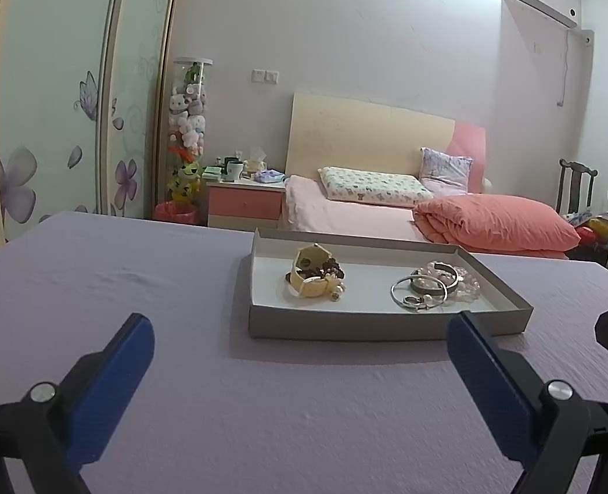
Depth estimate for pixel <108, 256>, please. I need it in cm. approximately 42.2 centimeters
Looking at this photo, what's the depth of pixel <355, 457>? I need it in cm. approximately 21.0 centimeters
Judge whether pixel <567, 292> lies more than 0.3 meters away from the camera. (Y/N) Y
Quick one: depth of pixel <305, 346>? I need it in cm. approximately 32.2 centimeters
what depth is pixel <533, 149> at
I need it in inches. approximately 98.9 inches
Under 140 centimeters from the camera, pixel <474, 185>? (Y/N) N
